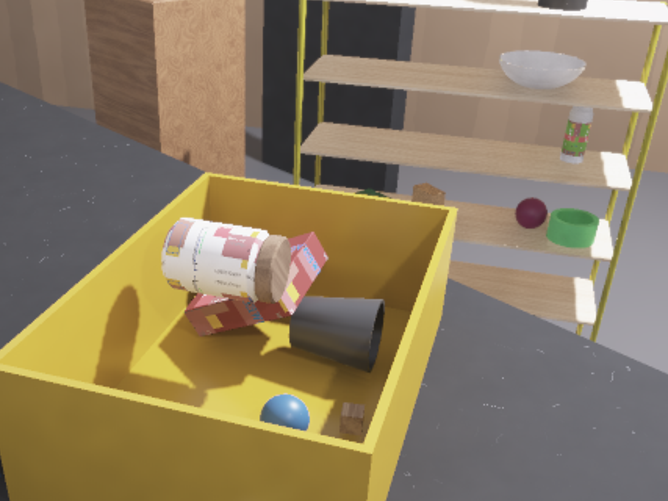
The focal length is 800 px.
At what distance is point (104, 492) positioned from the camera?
1.713ft

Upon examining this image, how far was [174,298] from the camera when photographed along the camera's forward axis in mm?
784

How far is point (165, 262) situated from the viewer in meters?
0.655

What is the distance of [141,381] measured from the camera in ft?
2.275

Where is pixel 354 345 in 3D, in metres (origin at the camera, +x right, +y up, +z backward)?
(0.017, -0.083, -0.693)

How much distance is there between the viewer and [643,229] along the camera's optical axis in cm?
259.6

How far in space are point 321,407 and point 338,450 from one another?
223 mm

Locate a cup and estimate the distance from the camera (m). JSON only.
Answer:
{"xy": [340, 329], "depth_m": 0.697}

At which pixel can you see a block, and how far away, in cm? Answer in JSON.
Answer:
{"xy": [352, 418], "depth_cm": 63.8}

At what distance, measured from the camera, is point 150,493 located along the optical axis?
1.675 feet

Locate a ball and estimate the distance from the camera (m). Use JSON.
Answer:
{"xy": [285, 412], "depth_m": 0.609}

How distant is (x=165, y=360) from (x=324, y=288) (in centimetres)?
20.1

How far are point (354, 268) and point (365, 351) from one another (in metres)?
0.155

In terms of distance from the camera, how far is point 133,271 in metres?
0.686

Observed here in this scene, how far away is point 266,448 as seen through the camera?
46.7cm

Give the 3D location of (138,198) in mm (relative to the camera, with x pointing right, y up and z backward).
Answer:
(-264, 70, -1074)
